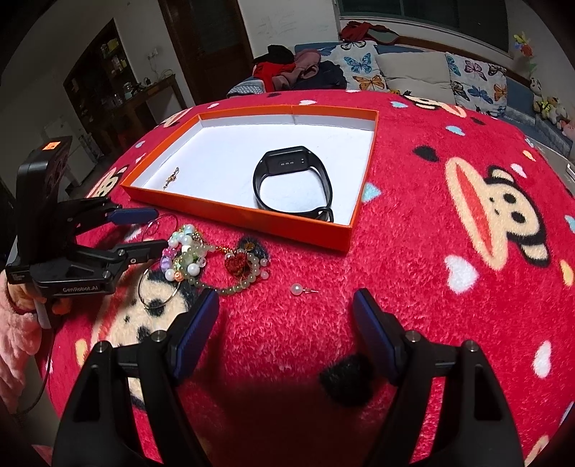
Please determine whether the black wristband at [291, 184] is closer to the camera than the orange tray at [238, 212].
nope
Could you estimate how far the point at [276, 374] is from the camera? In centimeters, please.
11cm
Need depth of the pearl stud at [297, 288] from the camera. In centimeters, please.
14cm
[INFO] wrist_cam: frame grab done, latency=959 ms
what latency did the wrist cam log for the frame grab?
The logged latency was 959 ms.
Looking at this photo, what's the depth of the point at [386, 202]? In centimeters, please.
18cm
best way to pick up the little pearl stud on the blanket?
Pinch the pearl gently, avoid bending the post.
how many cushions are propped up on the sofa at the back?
There are three cushions on the sofa.
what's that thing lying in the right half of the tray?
It's a black wristband, like a fitness band.
